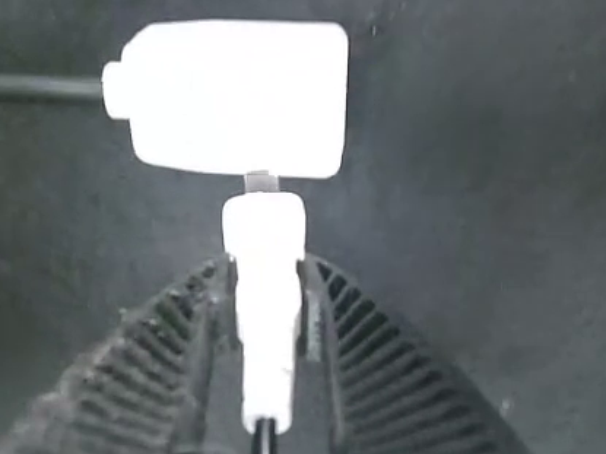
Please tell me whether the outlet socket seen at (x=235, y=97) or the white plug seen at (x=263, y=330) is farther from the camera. the outlet socket
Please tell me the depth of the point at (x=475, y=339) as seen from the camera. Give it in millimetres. 204 mm
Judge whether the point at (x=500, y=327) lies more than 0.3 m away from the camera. no
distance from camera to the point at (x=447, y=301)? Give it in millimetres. 196 mm
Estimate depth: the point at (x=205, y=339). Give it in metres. 0.107 m
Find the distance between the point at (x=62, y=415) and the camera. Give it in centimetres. 8.8 cm
